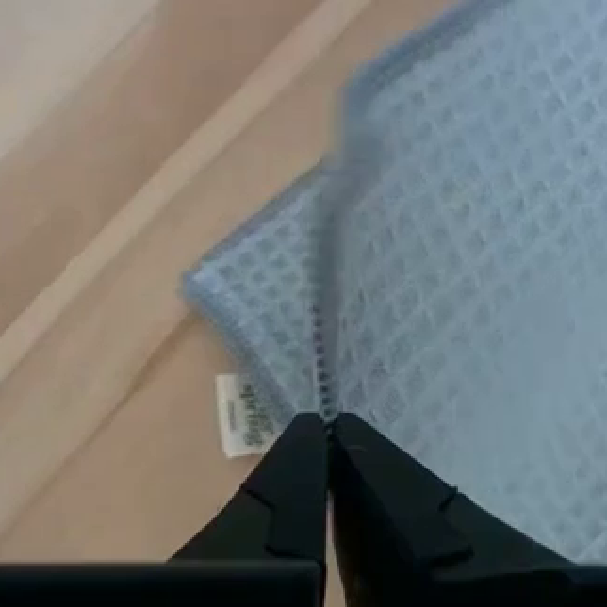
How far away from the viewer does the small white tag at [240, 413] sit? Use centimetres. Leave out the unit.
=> 18.1
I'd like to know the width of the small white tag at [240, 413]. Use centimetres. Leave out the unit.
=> 1.5
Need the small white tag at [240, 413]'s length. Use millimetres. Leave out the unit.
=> 24
